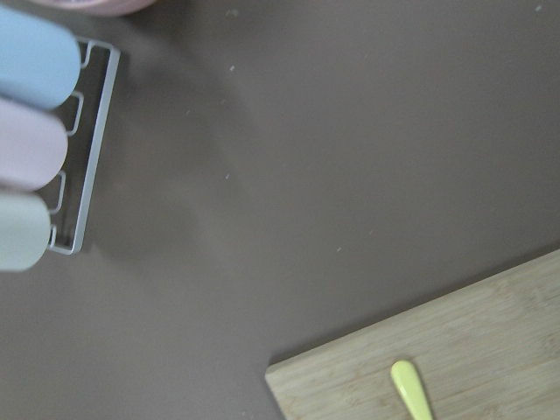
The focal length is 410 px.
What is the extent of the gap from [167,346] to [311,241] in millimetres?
195

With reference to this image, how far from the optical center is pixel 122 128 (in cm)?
42.9

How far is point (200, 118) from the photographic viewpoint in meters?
0.416

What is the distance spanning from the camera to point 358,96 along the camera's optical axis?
0.392 m

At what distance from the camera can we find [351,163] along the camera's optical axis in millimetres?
398

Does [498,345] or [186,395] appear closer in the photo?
[498,345]

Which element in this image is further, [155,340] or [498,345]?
[155,340]

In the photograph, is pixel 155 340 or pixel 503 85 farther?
pixel 155 340

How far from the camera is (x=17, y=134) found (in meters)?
0.312

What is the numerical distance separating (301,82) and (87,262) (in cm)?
29.9

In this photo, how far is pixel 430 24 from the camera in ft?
1.240

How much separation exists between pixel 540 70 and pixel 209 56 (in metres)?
0.311

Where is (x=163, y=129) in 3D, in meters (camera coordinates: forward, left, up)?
(0.423, 0.122, 0.086)

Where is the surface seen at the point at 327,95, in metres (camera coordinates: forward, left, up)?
(0.396, -0.046, 0.114)

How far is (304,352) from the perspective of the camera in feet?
1.369

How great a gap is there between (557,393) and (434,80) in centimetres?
31.0

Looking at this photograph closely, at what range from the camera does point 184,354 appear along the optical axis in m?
0.438

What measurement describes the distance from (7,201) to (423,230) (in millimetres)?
366

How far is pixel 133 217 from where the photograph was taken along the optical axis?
1.428ft

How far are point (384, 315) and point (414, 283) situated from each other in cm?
4.3

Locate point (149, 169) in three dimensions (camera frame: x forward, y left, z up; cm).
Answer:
(42.9, 13.8, 4.5)
